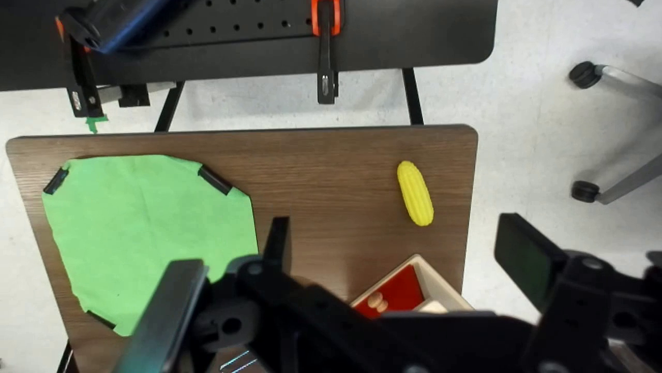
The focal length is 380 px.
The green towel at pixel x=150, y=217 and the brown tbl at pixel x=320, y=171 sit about 25 centimetres from each other.
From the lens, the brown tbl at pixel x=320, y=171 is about 51 centimetres away.
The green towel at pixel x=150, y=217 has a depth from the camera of 53 centimetres.
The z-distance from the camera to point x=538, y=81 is 111 centimetres.
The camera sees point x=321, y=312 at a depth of 9 centimetres.
